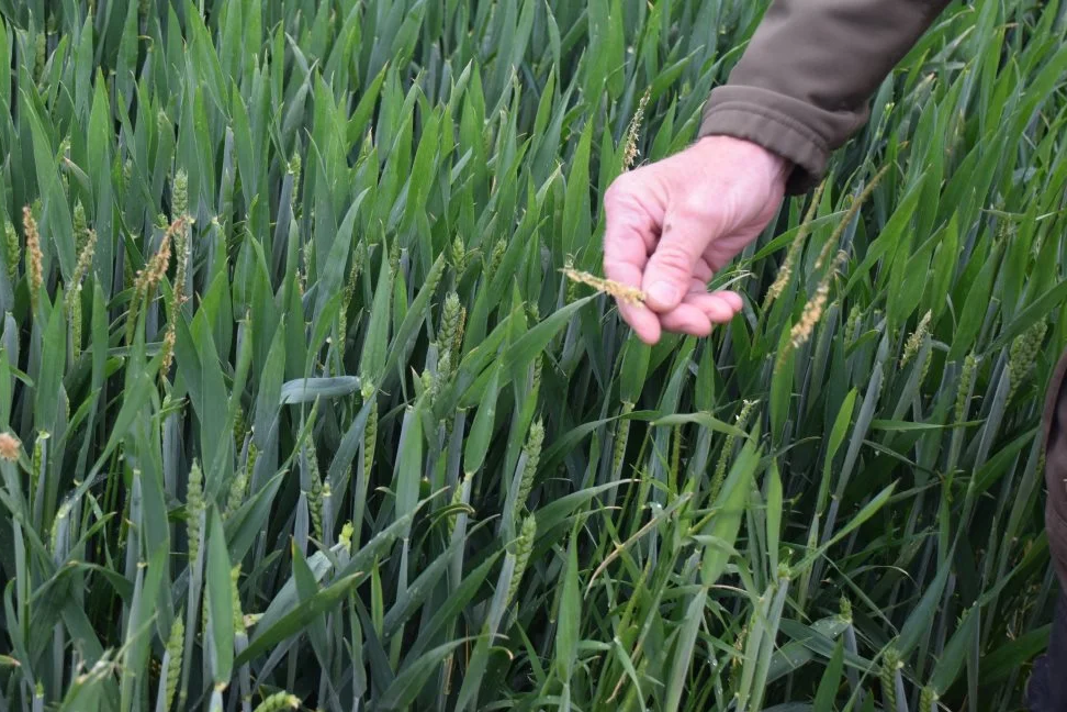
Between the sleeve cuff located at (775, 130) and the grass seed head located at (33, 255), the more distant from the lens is the sleeve cuff.
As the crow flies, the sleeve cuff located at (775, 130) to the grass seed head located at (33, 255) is 57.5 cm.
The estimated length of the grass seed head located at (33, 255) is 6.4 cm.
